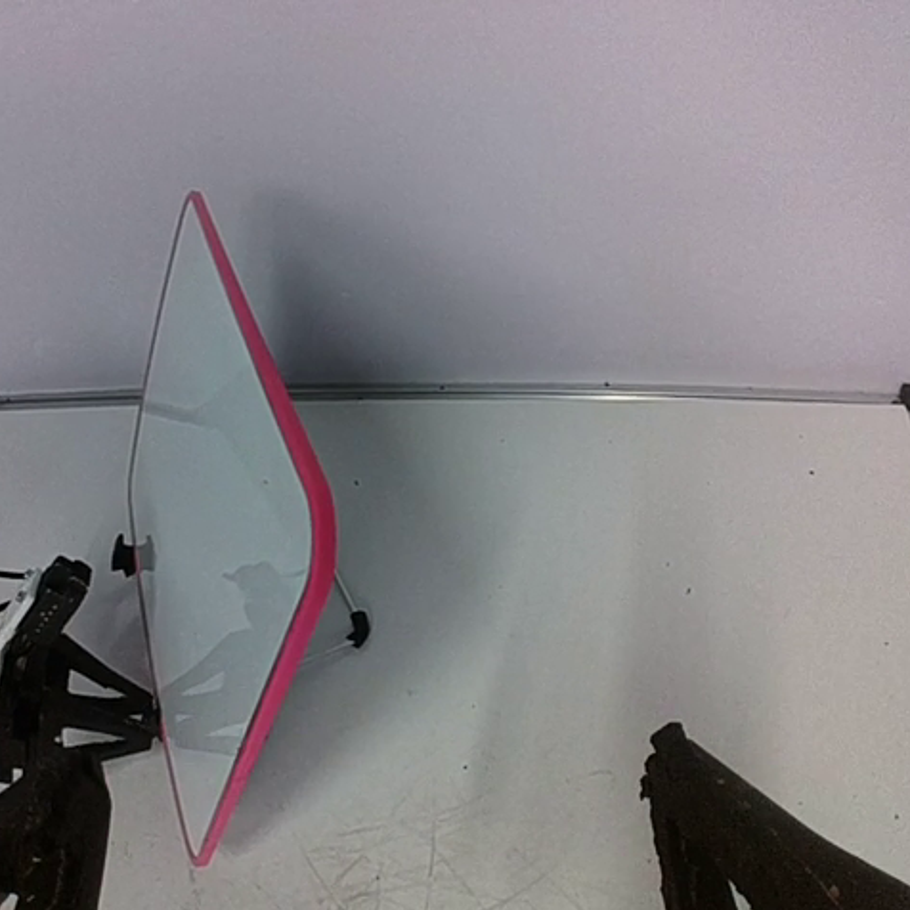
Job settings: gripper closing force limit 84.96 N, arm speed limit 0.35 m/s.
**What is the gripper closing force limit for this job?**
84.96 N

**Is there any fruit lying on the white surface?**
No, there is no fruit.

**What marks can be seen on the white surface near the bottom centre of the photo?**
Thin scratches and scuffs

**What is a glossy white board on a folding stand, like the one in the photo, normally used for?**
It is normally used for writing or drawing on with markers that can be wiped off.

**How far is the board seen at (222, 574) laterally from where the fingertips are (inches)?**
2.5 inches left

